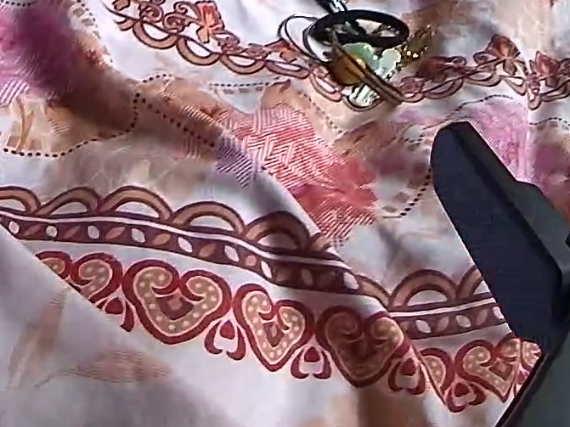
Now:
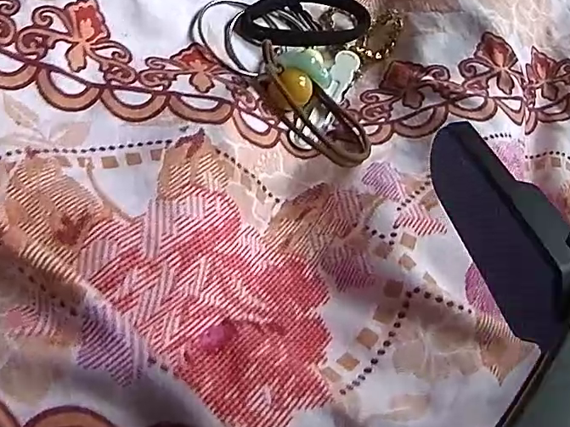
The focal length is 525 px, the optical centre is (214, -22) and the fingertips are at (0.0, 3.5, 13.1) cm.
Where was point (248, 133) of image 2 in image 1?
[320, 89]
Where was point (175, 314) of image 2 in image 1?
[272, 171]
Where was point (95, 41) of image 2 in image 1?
[215, 28]
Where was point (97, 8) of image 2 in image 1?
[216, 8]
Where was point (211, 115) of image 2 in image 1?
[295, 74]
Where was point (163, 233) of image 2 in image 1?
[266, 124]
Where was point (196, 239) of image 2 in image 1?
[287, 131]
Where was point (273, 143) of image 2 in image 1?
[338, 99]
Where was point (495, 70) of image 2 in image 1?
[501, 59]
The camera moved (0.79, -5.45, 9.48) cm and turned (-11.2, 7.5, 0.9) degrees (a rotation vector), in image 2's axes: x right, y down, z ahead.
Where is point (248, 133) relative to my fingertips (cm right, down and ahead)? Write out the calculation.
In image 1: (320, 89)
Lens distortion: small
Without the rotation = (320, 89) rotated by (11.2, -7.5, -0.9) degrees = (249, -17)
Shift in y = -17 - 133 = -150 px
Pixels from centre = -17 - (-22) = 5 px
Depth = (focal length * move down - pixels from centre * move ahead) / shift = (525 * (-5.45) - 5 * 9.48) / (-150) = (-2861.25 - 47.4) / (-150) = -2908.65 / (-150) = 19.4 cm
Right of the camera ≈ 1.3 cm
Down from the camera ≈ 5.9 cm
From the fingertips = (right, down, depth) - fingertips = (1.3, 5.9, 19.4) - (0.0, 3.5, 13.1) = (1.3, 2.4, 6.3) cm
Would closing now pinch that exact spot? no
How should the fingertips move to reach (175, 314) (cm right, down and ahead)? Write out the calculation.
In image 1: (272, 171)
Lens distortion: too large to triangulate
Estimated depth ≈ 12.1 cm
Right of the camera ≈ -1.1 cm
Down from the camera ≈ 9.1 cm
From the fingertips = (right, down, depth) - fingertips = (-1.1, 9.1, 12.1) - (0.0, 3.5, 13.1) = (-1.1, 5.6, -1.0) cm
Would closing now pinch that exact spot? no
